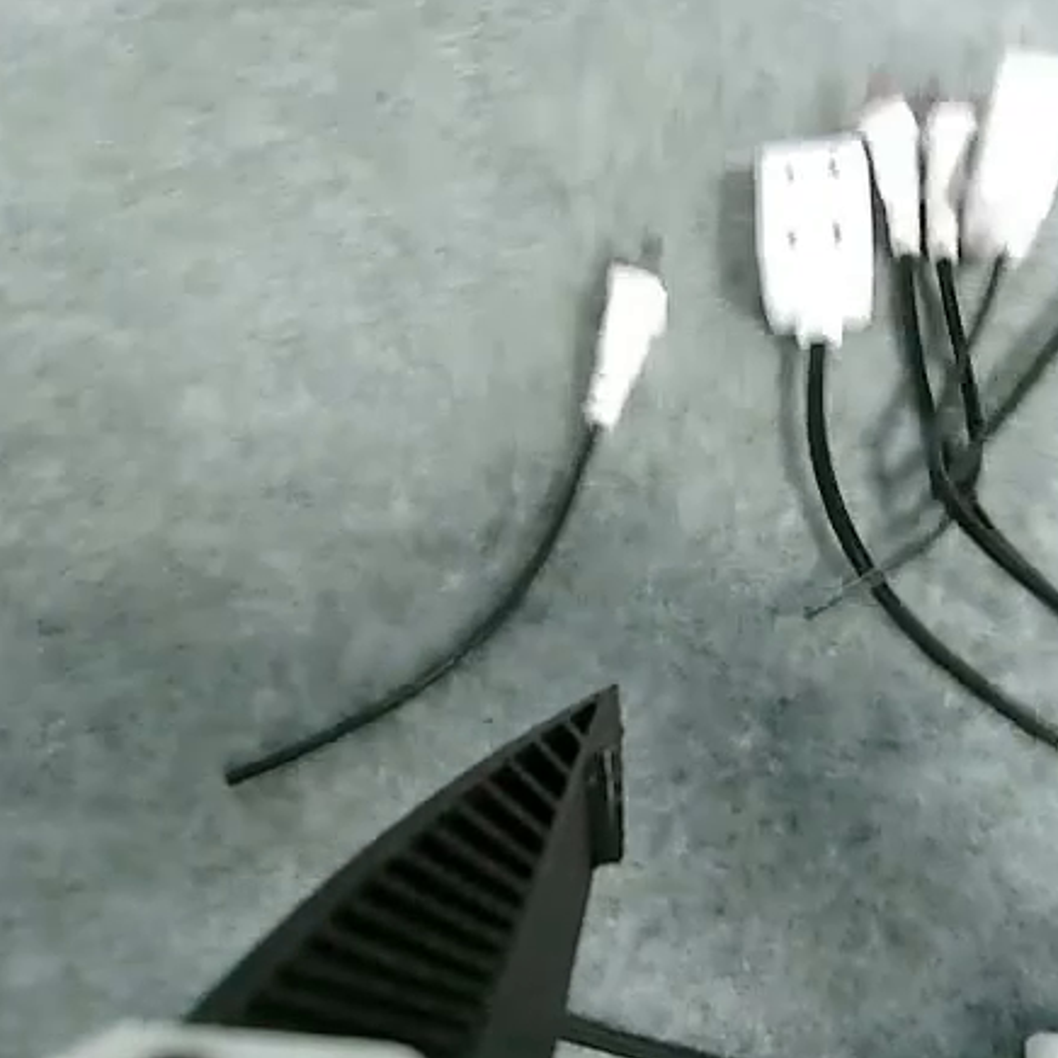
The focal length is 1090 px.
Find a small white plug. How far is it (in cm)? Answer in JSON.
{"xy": [634, 289], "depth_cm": 27.7}
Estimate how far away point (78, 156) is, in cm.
32.3
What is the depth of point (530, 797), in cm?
11.7
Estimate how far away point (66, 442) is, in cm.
28.7
